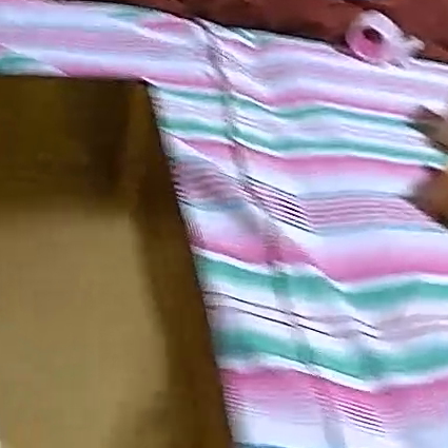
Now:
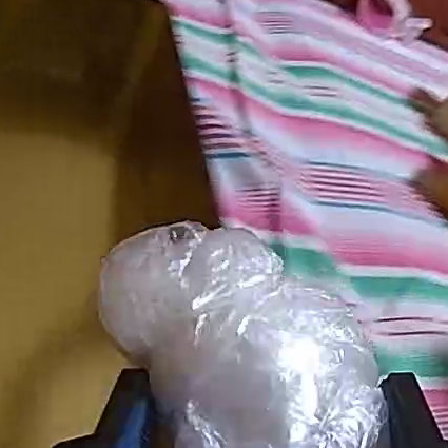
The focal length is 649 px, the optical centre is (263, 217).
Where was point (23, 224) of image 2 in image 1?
[53, 289]
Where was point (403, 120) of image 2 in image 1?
[400, 140]
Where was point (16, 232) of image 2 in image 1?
[47, 297]
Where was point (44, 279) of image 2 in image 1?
[75, 332]
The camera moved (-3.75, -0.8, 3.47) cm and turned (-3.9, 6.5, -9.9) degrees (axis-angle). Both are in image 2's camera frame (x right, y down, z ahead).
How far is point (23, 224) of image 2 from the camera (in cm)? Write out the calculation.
Same point in image 1: (53, 289)
Lens distortion: too large to triangulate
Depth ≈ 23.2 cm
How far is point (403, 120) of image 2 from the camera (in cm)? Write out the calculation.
Same point in image 1: (400, 140)
Lens distortion: small
With the camera's turn undone = (400, 140) rotated by (3.9, -6.5, 9.9) degrees = (341, 115)
Parallax in x = 341 - 403 = -62 px
Pixels from centre = 341 - 263 = 78 px
Depth = (focal length × move right - pixels from centre × move ahead) / parallax = (649 × (-3.75) - 78 × 3.47) / (-62) = (-2433.75 - 270.66) / (-62) = -2704.41 / (-62) = 43.6 cm
